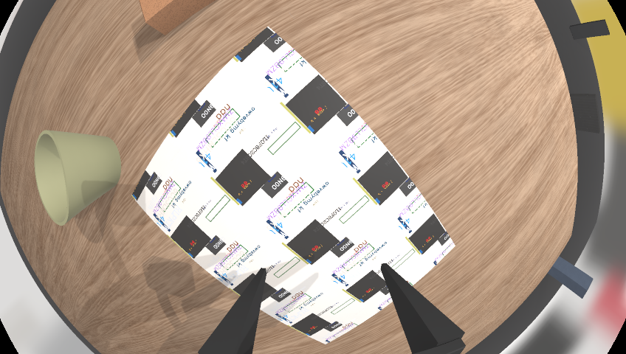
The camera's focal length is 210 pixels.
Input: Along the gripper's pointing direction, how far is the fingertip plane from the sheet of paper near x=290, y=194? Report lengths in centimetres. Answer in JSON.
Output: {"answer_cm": 5.3}
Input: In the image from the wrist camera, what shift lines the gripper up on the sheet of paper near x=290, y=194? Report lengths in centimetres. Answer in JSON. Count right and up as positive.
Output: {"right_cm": -2.5, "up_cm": 3.8}
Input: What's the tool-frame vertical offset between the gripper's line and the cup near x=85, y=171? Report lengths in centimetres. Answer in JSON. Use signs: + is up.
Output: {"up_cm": 7.2}
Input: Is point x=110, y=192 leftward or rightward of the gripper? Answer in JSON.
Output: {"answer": "left"}
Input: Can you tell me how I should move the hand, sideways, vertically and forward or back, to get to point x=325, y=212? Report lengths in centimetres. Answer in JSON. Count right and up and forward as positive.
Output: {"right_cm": 0.5, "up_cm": 2.1, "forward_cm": 5.5}
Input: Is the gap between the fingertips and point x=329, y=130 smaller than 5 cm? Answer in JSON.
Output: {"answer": false}
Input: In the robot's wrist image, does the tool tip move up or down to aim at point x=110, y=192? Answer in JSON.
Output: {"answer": "up"}
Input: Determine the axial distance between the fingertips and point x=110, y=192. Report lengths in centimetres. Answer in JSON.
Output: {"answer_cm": 4.5}
